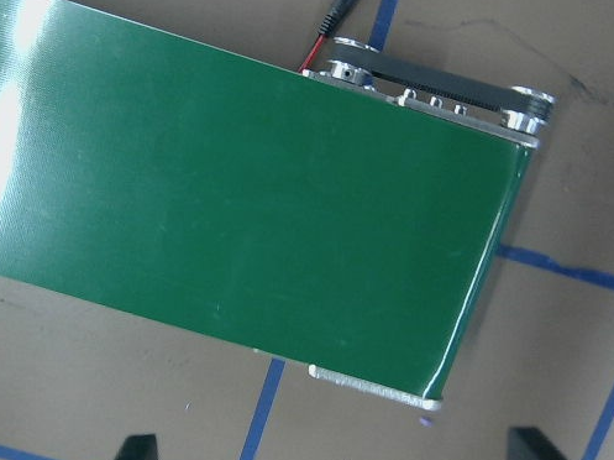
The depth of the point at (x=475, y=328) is 37.6 cm.
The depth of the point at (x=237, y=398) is 37.5 cm.
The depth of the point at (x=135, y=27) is 27.8 cm.
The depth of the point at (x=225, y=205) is 29.1 cm.
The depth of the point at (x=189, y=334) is 36.6 cm.
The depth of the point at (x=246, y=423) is 37.9 cm.
